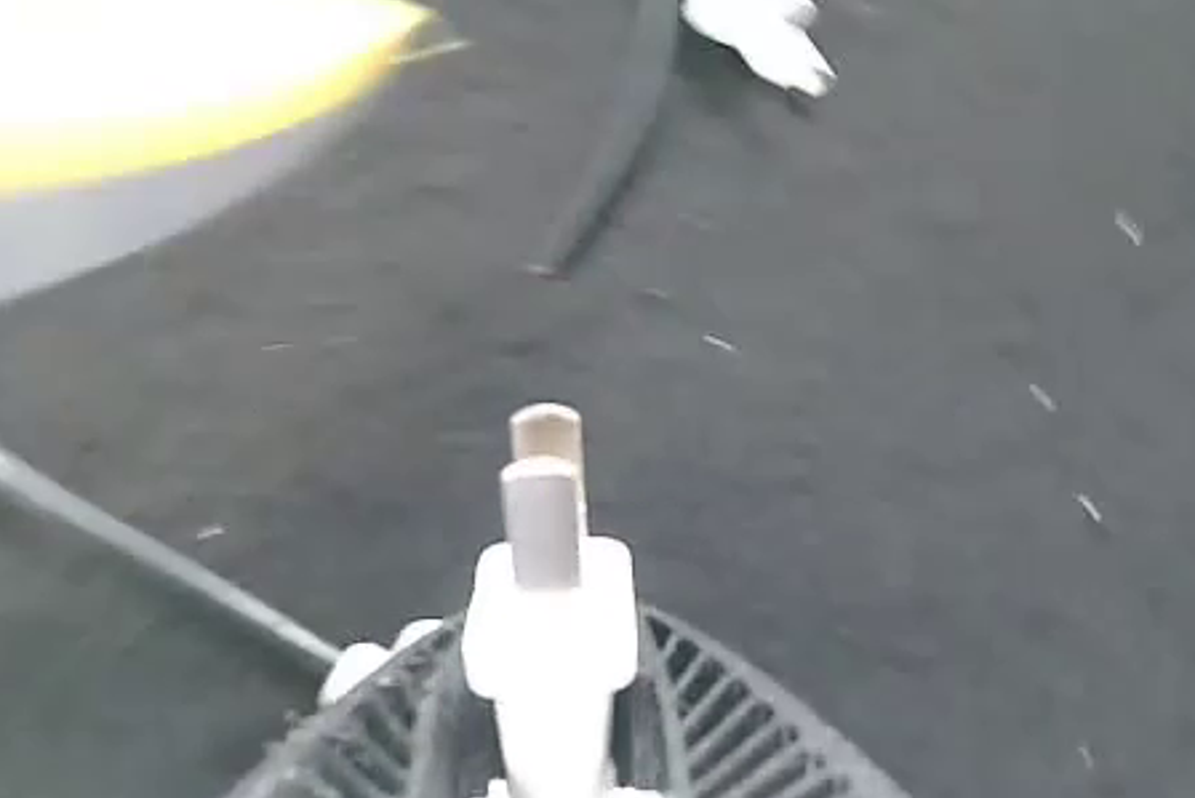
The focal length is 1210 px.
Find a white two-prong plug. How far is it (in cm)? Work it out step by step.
Location: (548, 564)
Endpoints: (465, 675), (636, 675)
Size in pixels = 636 - 465 = 171 px
True size ~ 1.6 cm
Depth = focal length * true size / size in pixels = 1210 * 1.6 / 171 = 11.3 cm
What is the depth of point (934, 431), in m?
0.22
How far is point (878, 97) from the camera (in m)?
0.25
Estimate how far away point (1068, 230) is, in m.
0.24
